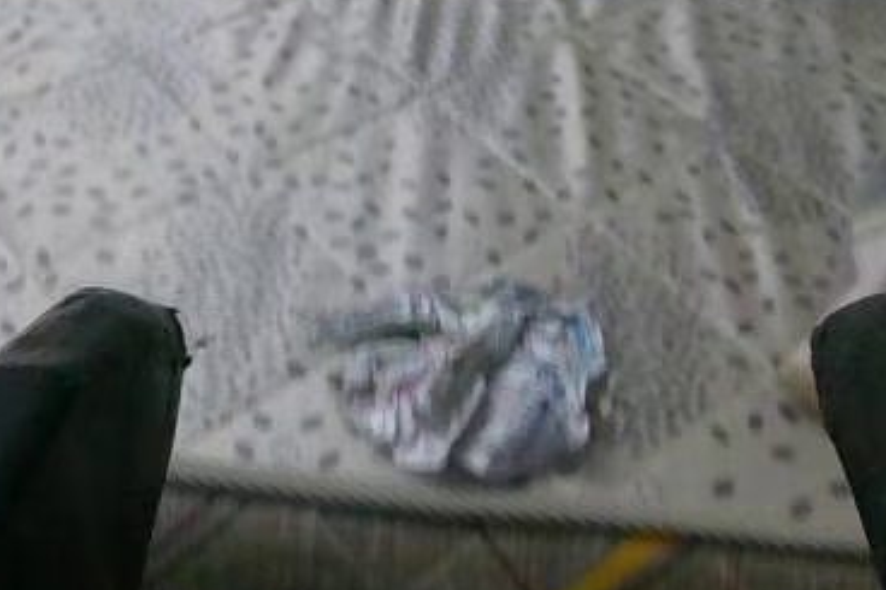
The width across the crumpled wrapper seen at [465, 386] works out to 0.095 meters.
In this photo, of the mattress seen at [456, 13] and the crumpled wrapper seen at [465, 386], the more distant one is the mattress.
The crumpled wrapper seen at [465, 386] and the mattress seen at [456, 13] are 0.251 meters apart.
